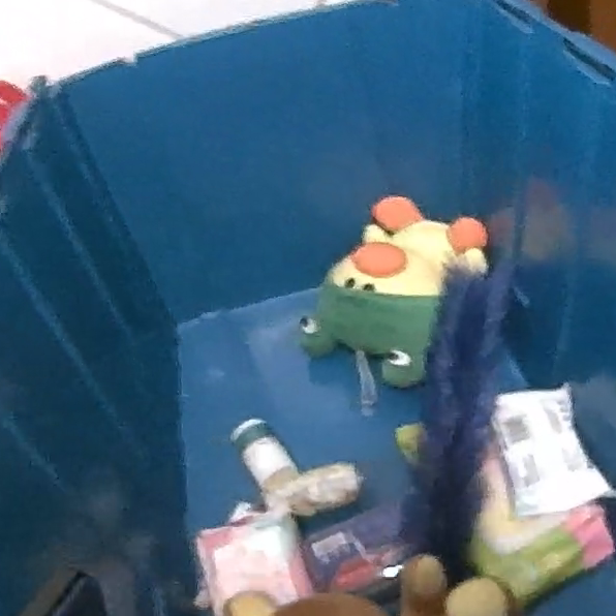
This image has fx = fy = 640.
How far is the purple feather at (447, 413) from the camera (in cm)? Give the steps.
Real span ≈ 5.3 cm
Edge pixels: (422, 409), (491, 420)
Span in the image = √((491 − 422)² + (420 − 409)²) = 70 px
Depth = focal length × real span ÷ span in the image = 640 × 5.3 ÷ 70 = 48.5 cm
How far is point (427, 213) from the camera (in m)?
0.632
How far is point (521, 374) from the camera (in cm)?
56.4
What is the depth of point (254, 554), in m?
0.426
